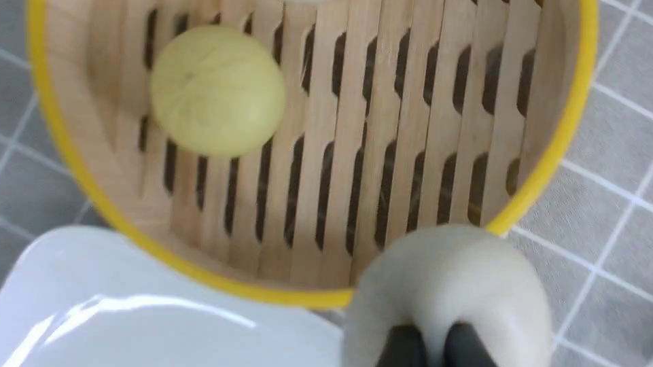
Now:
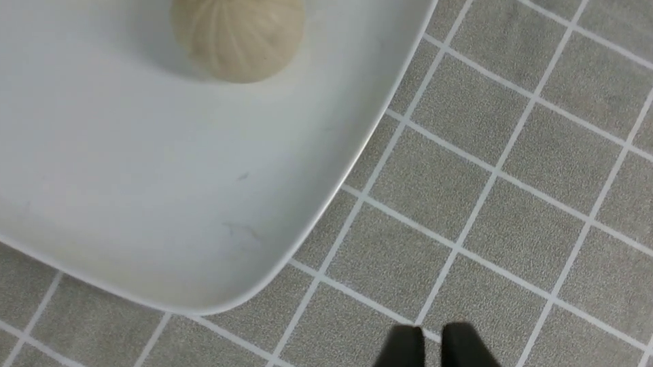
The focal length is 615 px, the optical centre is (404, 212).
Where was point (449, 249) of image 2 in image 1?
out of view
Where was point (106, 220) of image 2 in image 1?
out of view
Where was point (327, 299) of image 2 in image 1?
out of view
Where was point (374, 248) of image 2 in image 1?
out of view
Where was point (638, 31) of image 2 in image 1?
out of view
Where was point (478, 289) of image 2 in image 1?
out of view
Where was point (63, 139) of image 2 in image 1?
out of view
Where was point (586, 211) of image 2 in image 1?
out of view
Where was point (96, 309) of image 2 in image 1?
out of view
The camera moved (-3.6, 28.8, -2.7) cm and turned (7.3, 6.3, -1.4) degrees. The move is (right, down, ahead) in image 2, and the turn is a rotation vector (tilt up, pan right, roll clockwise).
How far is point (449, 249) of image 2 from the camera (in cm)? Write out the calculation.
In image 1: out of view, so can't triangulate
Depth ≈ 28.3 cm
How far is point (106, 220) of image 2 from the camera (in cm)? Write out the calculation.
In image 1: out of view, so can't triangulate
Depth ≈ 26.3 cm
